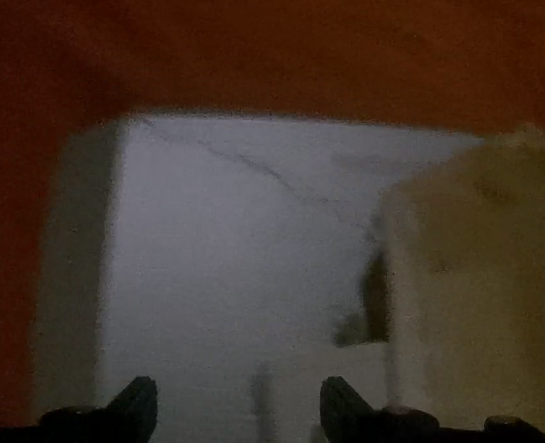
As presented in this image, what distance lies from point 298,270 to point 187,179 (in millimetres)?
65

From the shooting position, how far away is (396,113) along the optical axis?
279 millimetres

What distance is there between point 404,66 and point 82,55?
0.201 metres

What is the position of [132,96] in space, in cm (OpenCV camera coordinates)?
(-7.7, -7.1, 25.6)

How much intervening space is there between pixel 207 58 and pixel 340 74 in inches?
3.15

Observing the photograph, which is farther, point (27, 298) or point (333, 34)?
point (333, 34)

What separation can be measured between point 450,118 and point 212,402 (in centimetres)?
22.1

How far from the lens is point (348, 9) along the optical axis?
1.027 ft

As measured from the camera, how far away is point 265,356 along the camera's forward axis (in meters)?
0.191

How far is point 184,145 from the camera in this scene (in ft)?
0.741

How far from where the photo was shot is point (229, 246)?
8.21 inches

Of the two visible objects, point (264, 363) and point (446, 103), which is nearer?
point (264, 363)

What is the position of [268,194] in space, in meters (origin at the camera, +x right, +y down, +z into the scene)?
(-0.002, -0.012, 0.221)

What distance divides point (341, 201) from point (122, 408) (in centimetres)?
14.8

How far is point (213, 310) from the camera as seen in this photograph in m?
0.196

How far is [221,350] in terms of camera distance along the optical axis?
0.190 meters

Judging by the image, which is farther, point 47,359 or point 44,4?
point 44,4

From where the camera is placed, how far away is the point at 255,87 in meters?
0.271

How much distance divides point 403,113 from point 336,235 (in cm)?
10.8

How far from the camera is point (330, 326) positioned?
0.199 m

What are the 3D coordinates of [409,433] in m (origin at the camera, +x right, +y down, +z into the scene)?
(0.029, 0.043, 0.090)
